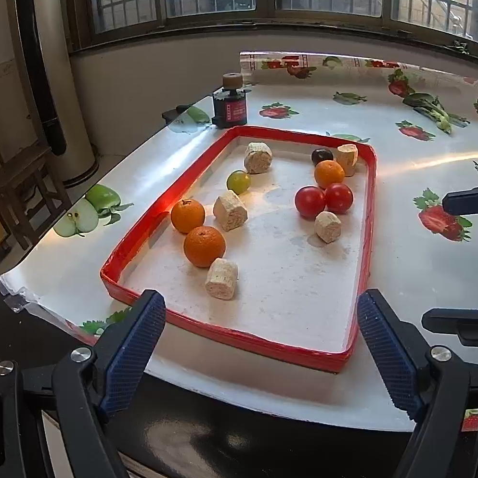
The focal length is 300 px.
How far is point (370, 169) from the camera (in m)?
0.357
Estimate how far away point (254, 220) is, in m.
0.306
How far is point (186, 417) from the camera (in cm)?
14.0
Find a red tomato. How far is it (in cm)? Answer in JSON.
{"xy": [308, 200], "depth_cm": 29.2}
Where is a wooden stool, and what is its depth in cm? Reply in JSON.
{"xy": [28, 163], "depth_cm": 112.6}
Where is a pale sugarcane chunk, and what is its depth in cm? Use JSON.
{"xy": [223, 272], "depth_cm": 22.3}
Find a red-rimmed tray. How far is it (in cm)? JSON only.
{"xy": [292, 307], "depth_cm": 22.5}
